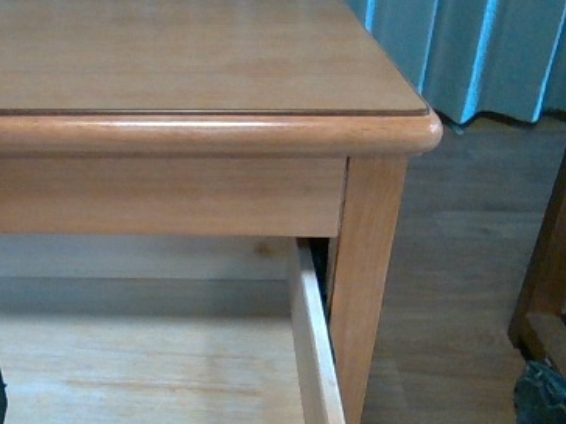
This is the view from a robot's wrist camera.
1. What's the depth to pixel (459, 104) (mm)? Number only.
1817
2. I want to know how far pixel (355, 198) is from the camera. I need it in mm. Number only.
415
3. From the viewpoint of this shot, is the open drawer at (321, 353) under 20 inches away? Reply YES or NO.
YES
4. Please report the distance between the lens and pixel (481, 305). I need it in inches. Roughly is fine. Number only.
42
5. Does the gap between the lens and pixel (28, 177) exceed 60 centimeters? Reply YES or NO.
NO
